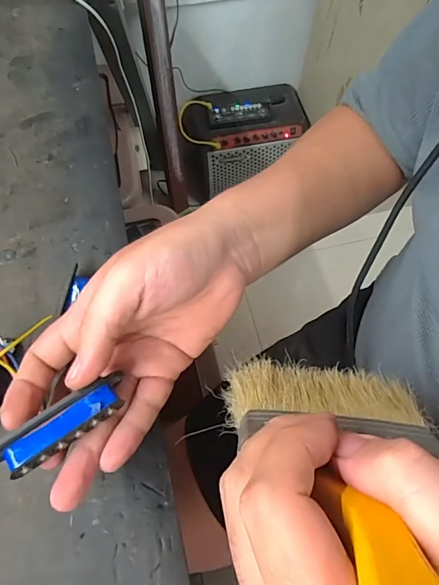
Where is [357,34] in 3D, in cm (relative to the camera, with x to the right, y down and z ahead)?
(28.5, -53.7, 79.8)

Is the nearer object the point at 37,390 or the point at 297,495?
the point at 297,495

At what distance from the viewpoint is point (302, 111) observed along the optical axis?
1.088m

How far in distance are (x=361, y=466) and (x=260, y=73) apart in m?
1.183

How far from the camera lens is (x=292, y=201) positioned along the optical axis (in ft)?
1.029

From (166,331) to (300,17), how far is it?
103.8cm

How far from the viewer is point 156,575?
25.6 centimetres

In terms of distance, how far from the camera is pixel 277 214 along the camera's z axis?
0.994ft

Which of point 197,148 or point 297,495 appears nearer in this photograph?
point 297,495

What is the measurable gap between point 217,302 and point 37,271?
0.512 feet

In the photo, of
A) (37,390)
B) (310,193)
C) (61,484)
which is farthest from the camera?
(310,193)

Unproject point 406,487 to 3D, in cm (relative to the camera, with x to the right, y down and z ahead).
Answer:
(6.3, 6.4, 14.4)

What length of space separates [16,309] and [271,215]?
206mm

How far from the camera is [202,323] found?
0.275m

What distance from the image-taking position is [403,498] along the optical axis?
14.3 cm

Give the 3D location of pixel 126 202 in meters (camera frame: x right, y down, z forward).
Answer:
(-0.181, -0.181, 0.785)

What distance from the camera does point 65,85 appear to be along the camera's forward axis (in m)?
0.409

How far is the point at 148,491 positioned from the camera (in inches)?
10.68

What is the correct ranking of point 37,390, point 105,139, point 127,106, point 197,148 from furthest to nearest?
point 197,148 → point 127,106 → point 105,139 → point 37,390

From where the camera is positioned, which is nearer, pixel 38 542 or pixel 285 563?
pixel 285 563

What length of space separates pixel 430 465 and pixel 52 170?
0.362m

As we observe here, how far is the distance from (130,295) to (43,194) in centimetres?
18.7

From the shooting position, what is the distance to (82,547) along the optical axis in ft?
0.850
